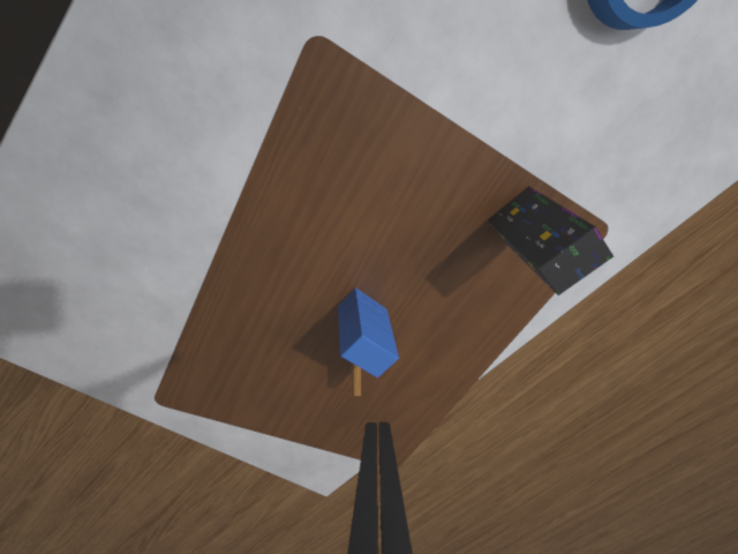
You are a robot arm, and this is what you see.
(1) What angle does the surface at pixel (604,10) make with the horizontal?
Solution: ~90 degrees.
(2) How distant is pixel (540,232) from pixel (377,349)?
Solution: ~0.173 metres.
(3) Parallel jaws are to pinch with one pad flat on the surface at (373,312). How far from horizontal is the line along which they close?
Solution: ~0 degrees.
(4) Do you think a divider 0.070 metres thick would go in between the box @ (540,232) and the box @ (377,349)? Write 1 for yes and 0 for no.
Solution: 1
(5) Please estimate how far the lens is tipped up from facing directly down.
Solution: ~30 degrees.
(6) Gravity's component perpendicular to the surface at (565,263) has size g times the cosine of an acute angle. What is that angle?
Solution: ~0 degrees.
